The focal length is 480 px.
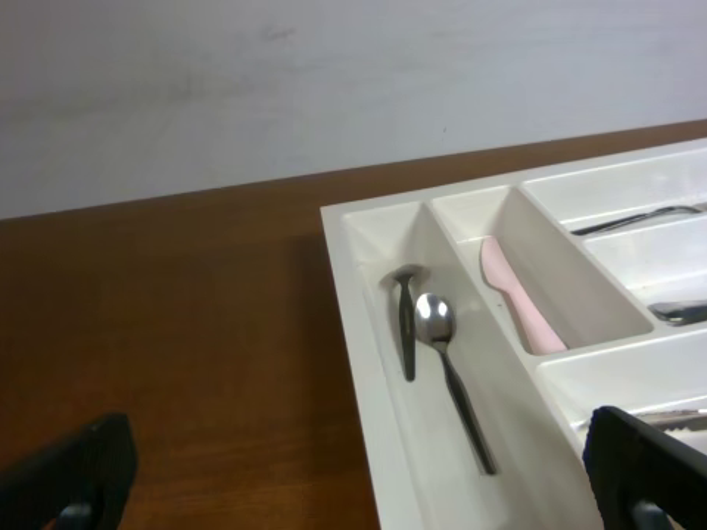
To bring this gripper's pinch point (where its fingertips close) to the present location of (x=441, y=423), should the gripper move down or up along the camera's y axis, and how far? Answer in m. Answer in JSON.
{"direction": "down", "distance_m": 0.060}

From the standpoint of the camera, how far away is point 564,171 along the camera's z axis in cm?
42.6

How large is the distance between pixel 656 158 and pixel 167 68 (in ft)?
1.708

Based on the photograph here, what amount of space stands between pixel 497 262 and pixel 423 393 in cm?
15.3

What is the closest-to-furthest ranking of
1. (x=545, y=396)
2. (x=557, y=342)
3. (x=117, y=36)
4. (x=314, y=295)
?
(x=545, y=396), (x=557, y=342), (x=314, y=295), (x=117, y=36)

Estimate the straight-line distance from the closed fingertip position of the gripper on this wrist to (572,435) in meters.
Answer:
0.160

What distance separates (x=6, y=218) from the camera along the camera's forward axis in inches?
24.91

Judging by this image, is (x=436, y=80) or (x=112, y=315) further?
(x=436, y=80)

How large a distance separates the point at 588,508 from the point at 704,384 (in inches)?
5.13

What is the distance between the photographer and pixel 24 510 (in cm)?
6.6

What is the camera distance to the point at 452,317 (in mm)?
335

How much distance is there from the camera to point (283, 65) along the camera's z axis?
1.818 ft

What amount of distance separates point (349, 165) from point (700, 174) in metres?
0.379

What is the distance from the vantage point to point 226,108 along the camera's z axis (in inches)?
22.71

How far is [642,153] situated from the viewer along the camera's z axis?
434 millimetres

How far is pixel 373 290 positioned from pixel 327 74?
0.981ft

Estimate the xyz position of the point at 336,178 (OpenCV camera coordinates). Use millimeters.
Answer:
(-21, -107, 598)

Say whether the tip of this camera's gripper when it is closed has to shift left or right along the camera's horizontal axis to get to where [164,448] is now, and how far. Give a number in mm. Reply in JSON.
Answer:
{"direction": "left", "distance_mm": 119}

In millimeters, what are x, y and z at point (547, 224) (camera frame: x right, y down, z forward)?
(153, -32, 373)

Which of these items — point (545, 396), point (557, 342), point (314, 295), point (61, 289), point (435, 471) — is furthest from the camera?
point (61, 289)

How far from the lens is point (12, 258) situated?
535 millimetres

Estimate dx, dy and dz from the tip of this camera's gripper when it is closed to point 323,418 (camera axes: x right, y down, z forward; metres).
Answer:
(-0.020, 0.063, 0.206)

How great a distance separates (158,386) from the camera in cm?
34.4

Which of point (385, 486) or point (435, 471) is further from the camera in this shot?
point (435, 471)

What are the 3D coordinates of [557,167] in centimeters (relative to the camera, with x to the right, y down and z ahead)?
(18.8, -9.0, 43.5)

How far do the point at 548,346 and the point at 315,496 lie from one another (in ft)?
0.583
